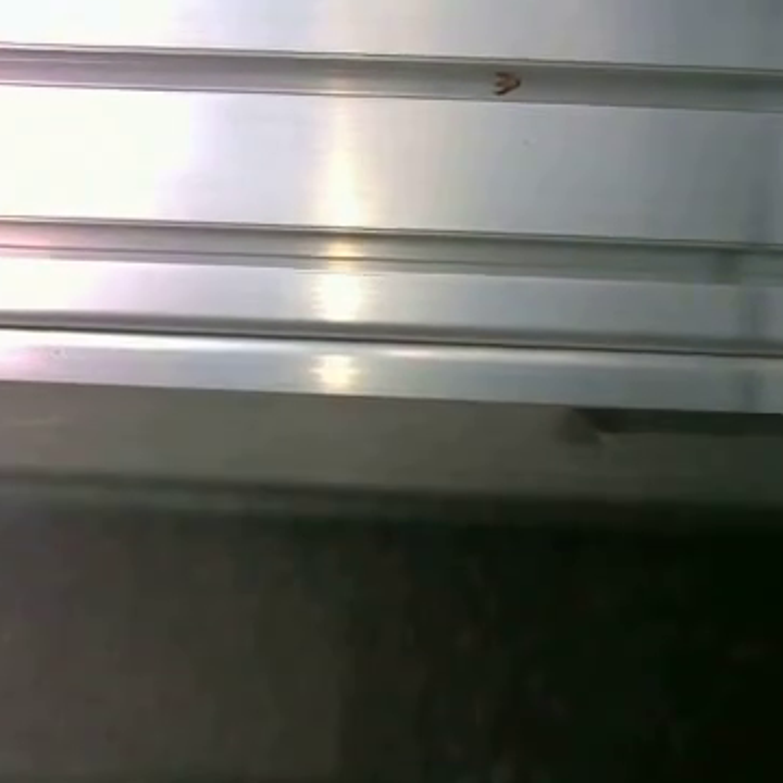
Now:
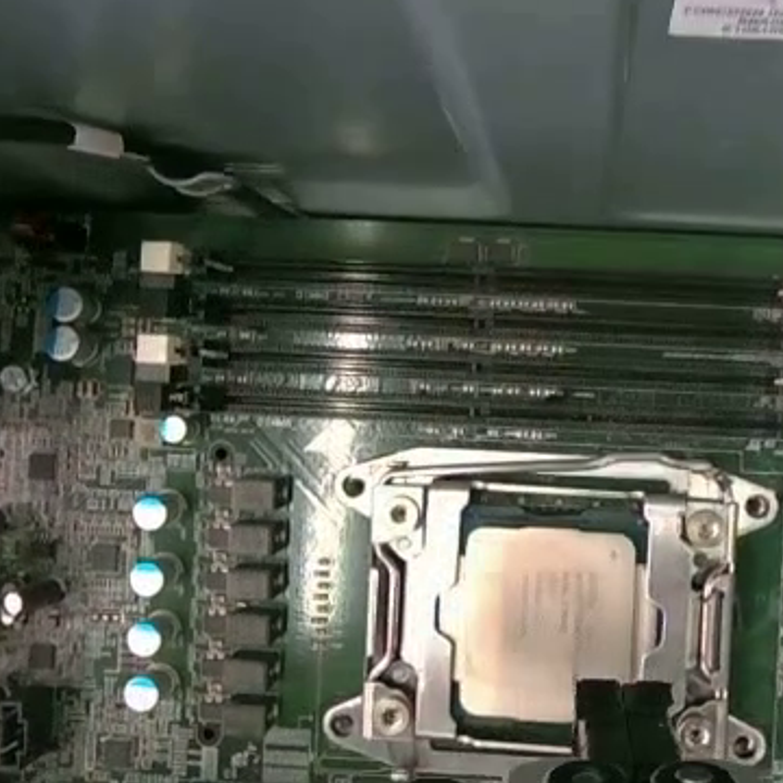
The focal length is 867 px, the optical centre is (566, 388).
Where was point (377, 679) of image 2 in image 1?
out of view
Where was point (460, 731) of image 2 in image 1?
out of view
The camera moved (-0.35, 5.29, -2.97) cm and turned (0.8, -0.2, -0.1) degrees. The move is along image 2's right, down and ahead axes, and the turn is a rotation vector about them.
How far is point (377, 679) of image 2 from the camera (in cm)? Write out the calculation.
Match in image 1: out of view, so can't triangulate
Estimated depth ≈ 19.7 cm
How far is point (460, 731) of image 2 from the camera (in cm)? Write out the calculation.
Match in image 1: out of view, so can't triangulate
Estimated depth ≈ 19.6 cm
